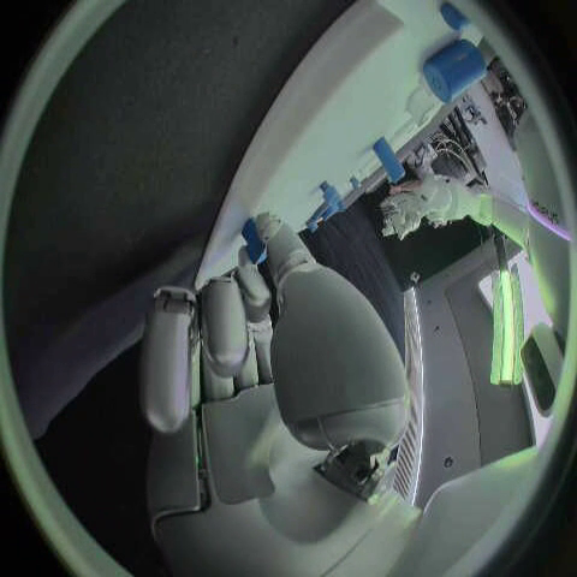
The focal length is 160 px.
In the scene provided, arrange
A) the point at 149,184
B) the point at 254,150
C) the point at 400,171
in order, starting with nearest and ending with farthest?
the point at 149,184 < the point at 254,150 < the point at 400,171

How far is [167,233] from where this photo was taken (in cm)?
7.4

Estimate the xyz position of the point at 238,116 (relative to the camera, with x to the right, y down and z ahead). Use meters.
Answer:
(-0.019, -0.056, 0.050)

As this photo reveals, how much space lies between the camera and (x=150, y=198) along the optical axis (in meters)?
0.050

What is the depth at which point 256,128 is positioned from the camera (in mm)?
61

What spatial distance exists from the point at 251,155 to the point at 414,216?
1.426 ft

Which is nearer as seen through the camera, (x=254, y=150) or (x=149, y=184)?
(x=149, y=184)

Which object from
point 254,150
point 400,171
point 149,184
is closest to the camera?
point 149,184

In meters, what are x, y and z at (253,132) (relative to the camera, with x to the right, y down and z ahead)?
(-0.015, -0.060, 0.063)

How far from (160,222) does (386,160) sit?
7.14 inches

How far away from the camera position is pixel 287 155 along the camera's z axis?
6.4 centimetres

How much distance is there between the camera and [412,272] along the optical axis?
2.449 m

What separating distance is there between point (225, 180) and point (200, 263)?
79 millimetres

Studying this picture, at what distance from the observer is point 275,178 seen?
0.243 ft

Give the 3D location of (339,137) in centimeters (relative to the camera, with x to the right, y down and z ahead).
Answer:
(3.2, -7.0, 7.5)

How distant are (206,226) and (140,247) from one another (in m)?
0.045

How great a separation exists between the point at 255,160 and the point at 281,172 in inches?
0.56

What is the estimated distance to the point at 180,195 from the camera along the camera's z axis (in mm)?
62

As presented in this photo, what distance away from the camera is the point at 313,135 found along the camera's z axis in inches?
2.38

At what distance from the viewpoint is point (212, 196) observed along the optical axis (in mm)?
80

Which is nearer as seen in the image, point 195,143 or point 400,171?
point 195,143

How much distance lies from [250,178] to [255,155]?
1.0 cm

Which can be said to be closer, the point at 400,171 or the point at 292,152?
the point at 292,152
